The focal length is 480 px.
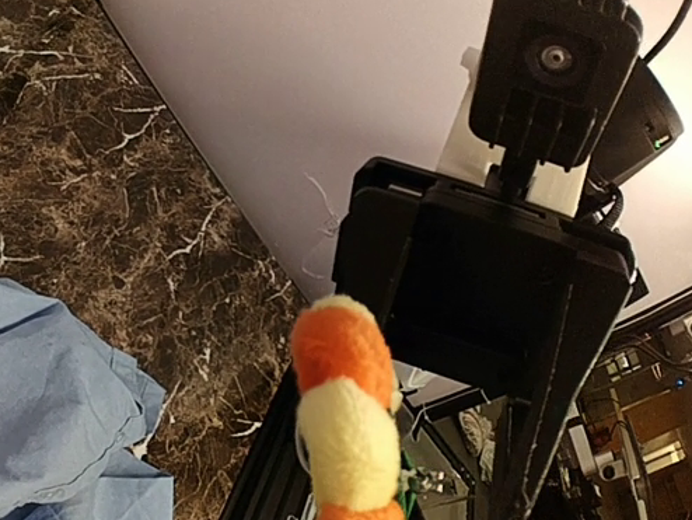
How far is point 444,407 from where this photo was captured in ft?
2.962

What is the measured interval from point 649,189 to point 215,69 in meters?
0.717

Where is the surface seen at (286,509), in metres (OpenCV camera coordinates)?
(-0.072, 0.299, 0.523)

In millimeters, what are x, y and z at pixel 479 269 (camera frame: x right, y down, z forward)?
(42, 3, 149)

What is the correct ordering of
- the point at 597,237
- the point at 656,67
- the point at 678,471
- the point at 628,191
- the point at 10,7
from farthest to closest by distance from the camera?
the point at 678,471 > the point at 628,191 > the point at 656,67 > the point at 10,7 > the point at 597,237

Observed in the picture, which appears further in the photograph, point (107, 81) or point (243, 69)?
point (243, 69)

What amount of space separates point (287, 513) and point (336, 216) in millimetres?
457

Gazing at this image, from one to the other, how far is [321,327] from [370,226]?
0.071m

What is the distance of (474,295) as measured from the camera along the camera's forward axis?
6.08 inches

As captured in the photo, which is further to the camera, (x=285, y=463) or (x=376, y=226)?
(x=285, y=463)

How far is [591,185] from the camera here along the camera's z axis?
19.9 cm

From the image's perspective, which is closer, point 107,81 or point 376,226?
point 376,226

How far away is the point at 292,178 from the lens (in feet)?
2.507

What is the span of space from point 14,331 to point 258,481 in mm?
337

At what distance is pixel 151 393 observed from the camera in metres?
0.436

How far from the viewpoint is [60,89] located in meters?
0.499

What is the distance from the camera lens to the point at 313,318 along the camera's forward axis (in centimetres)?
7.0

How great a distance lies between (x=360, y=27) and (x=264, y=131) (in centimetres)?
22.3

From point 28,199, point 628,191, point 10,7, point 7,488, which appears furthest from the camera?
point 628,191

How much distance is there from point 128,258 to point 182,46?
1.325 ft

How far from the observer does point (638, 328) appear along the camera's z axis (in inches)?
29.40

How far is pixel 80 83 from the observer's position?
1.753 feet

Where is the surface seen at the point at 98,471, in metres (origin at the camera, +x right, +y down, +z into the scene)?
(-0.167, 0.142, 0.273)
